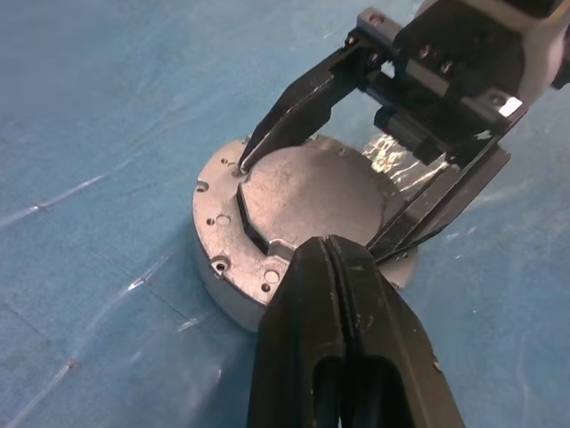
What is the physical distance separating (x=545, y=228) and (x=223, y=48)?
25.6 centimetres

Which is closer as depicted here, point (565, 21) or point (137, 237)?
point (565, 21)

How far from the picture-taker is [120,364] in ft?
0.42

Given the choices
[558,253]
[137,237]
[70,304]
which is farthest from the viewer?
[558,253]

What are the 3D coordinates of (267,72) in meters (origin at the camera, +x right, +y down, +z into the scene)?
(-0.013, -0.106, 0.258)

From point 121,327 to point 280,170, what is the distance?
88mm

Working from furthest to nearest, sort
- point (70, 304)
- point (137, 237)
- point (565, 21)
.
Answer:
point (137, 237)
point (70, 304)
point (565, 21)

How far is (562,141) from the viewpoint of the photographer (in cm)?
28.5

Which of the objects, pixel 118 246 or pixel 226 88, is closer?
pixel 118 246

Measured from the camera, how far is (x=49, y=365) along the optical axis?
0.12 metres

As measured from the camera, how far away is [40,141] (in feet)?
0.60

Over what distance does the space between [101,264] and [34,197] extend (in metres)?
0.05

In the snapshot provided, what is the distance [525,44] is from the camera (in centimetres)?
11.6

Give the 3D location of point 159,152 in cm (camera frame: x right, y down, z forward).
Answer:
(-6.9, -3.6, 19.3)

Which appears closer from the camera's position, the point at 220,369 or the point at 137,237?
the point at 220,369

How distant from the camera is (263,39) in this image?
28.5cm

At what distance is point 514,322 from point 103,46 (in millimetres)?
303

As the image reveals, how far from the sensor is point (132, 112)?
0.681 feet

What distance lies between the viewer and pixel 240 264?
0.394 ft

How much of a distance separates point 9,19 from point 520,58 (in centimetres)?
30.9

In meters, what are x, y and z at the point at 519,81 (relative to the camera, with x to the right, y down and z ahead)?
(0.084, -0.048, 0.123)

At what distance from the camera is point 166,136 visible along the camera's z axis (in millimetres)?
201

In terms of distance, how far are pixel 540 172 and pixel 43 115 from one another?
12.92 inches
